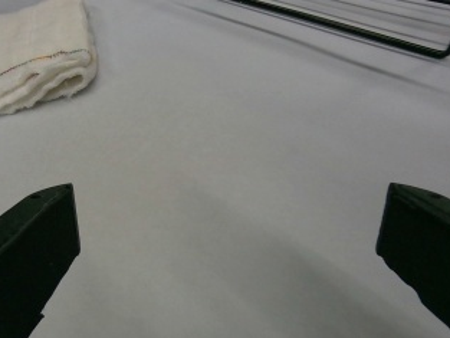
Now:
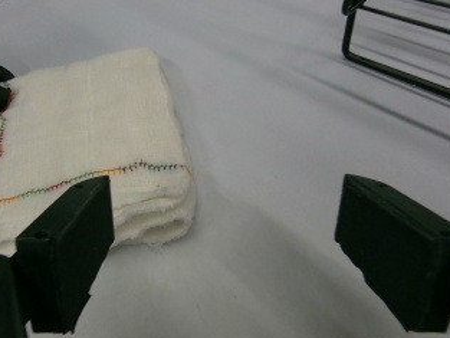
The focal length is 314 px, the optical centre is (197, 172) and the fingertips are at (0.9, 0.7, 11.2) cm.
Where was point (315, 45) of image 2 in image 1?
out of view
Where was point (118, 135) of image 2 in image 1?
[49, 40]
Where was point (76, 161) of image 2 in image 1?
[20, 56]
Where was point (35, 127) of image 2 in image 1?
out of view
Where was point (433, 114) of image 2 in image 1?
[260, 20]
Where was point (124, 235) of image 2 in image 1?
[46, 86]
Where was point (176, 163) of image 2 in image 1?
[82, 48]
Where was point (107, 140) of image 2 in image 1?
[41, 44]
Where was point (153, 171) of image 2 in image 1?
[67, 55]
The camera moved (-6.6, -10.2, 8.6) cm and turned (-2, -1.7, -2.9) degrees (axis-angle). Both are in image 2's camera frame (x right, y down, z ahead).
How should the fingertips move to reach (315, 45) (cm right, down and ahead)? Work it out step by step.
Match in image 1: out of view, so can't triangulate
Depth by eye ≈ 20.1 cm
Right of the camera = (x − centre x) × depth ÷ focal length = (315 − 197) × 20.1 ÷ 314 = 7.6 cm
Down from the camera = (y − centre y) × depth ÷ focal length = (45 − 172) × 20.1 ÷ 314 = -8.1 cm
Offset = (right, down, depth) − fingertips = (7.6, -8.1, 20.1) − (0.9, 0.7, 11.2) = (6.7, -8.8, 8.9) cm
Between the fingers? no
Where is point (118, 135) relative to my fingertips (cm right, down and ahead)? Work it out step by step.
Match in image 1: (49, 40)
Lens distortion: small
Corrected for the turn = (49, 40) rotated by (2, 1.7, 2.9) degrees = (65, 22)
Parallax in y = 22 − 135 = -113 px
Pixels from centre = 22 − 172 = -150 px
Depth = (focal length × move down − pixels from centre × move ahead) ÷ parallax = (314 × (-10.2) − (-150) × 8.6) ÷ (-113) = (-3202.8 − (-1290)) ÷ (-113) = -1912.8 ÷ (-113) = 16.9 cm
Right of the camera = (x − centre x) × depth ÷ focal length = (118 − 197) × 16.9 ÷ 314 = -4.3 cm
Down from the camera = (y − centre y) × depth ÷ focal length = (135 − 172) × 16.9 ÷ 314 = -2.0 cm
Offset = (right, down, depth) − fingertips = (-4.3, -2.0, 16.9) − (0.9, 0.7, 11.2) = (-5.2, -2.7, 5.7) cm
Between the fingers? no
